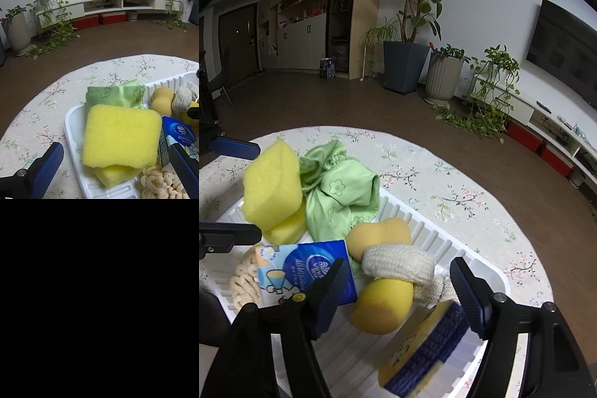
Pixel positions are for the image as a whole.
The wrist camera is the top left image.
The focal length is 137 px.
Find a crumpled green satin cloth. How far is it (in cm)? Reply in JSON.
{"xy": [116, 94], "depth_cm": 16.7}
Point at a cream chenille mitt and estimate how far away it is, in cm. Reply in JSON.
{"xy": [160, 191], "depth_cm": 12.2}
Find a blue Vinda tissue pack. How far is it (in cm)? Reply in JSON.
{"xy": [179, 135], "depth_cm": 14.7}
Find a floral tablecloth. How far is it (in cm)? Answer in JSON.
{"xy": [45, 106], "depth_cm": 23.1}
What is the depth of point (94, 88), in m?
0.173
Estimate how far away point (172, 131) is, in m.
0.149
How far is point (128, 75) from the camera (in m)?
0.278
